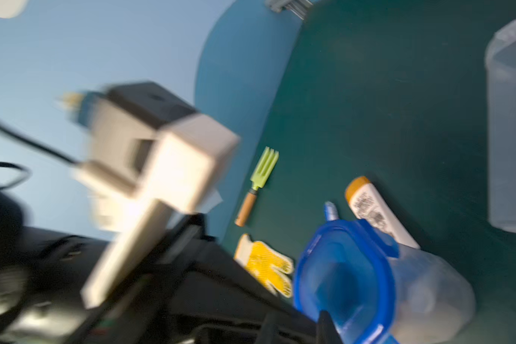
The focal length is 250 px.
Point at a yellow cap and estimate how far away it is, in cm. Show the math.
Position in the image: (360, 180)
Edges: (345, 197), (366, 177)
Apparent size = sqrt((366 - 345)**2 + (197 - 177)**2) = 29 px
True size ~ 3.8 cm
Distance from the camera = focal length * true size / apparent size = 250 * 3.8 / 29 = 32.8 cm
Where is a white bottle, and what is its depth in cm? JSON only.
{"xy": [368, 205], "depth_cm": 31.7}
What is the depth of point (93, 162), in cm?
9.6
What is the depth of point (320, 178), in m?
0.445
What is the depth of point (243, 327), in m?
0.123
